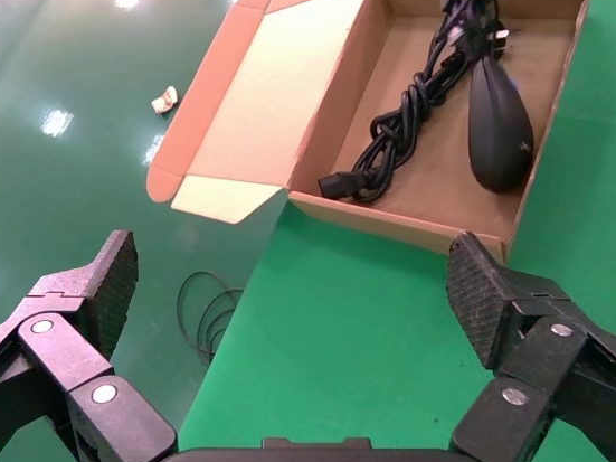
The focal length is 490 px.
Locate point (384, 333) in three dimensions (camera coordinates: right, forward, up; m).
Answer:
(0.062, 0.412, -0.085)

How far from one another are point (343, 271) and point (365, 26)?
9.54 inches

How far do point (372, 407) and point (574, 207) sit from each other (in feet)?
0.72

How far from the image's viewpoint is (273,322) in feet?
1.48

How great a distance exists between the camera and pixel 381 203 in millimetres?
448

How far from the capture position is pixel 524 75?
0.44 metres

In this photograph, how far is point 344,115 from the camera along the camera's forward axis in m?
0.48

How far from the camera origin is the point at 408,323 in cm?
40.8

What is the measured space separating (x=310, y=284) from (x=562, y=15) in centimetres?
32.1

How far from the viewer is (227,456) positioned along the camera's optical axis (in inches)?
2.91

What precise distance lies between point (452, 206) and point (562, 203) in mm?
81

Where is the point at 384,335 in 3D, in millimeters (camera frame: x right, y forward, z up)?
(62, 412, -86)

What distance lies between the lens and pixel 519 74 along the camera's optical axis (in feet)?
1.44

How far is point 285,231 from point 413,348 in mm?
162

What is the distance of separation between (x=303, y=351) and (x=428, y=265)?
13.1 centimetres

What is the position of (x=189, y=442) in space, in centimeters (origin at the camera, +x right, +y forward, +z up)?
(-11.0, 44.4, -19.6)

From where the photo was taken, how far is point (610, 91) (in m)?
0.41

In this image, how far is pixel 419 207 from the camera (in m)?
0.43
